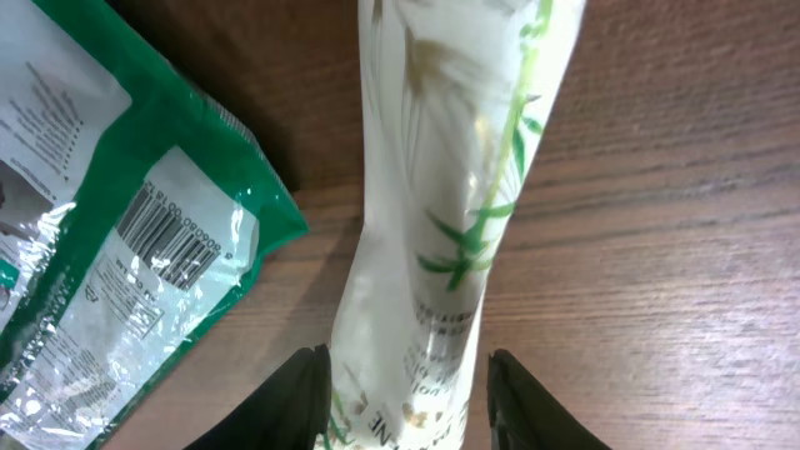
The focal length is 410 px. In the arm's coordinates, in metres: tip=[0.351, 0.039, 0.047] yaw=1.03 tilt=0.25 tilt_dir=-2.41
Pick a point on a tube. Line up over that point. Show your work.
Tube: at (463, 188)
Spot straight below the gripper: (433, 269)
Offset right in the picture ≈ 0.011 m
Offset up in the picture ≈ 0.043 m
Picture right, in the arm's axes = (cos(yaw), sin(yaw)) = (cos(1.03), sin(1.03)) = (0.515, 0.857)
Picture up, in the arm's axes = (-sin(yaw), cos(yaw)) = (-0.857, 0.515)
Move = offset right · picture right + offset up · picture up = 0.011 · (0.515, 0.857) + 0.043 · (-0.857, 0.515) = (-0.031, 0.032) m
Goal = tip + move = (0.351, 0.039) + (-0.031, 0.032) = (0.320, 0.071) m
Length of the move = √((-0.031)² + 0.032²) = 0.045 m
Lined up before the move (within 0.02 m)? 0.045 ≥ 0.02, so no
